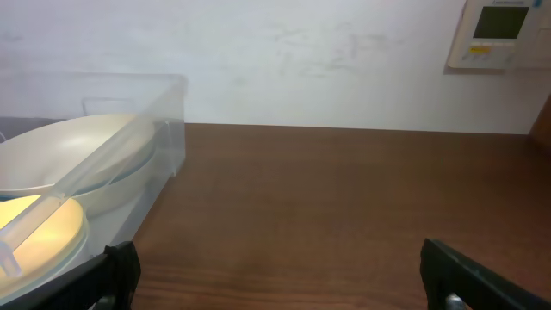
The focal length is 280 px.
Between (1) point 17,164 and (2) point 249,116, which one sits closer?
(1) point 17,164

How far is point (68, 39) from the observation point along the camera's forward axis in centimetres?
55.4

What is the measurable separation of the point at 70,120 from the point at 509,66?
781mm

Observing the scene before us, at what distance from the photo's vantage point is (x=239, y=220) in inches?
14.06

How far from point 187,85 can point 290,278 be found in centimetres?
45.4

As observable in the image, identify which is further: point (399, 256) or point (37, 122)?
point (37, 122)

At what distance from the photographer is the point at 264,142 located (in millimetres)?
552

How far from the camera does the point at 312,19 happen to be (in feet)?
1.69

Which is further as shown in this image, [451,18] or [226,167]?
[451,18]

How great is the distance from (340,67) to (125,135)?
16.88 inches

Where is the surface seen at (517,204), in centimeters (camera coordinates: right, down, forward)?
(35.0, 7.2, 39.5)

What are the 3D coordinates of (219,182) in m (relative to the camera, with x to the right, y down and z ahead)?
(-0.083, 0.043, 0.430)

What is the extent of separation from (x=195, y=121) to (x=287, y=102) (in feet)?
0.70

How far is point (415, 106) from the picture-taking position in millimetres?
586

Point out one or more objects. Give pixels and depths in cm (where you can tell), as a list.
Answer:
- yellow bowl [35,228]
- pale bowls [70,147]: 42.2 cm
- white control panel [498,32]: 49.4 cm

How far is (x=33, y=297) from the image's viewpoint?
0.06 meters

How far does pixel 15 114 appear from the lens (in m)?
0.64

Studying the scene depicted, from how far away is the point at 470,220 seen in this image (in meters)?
0.37
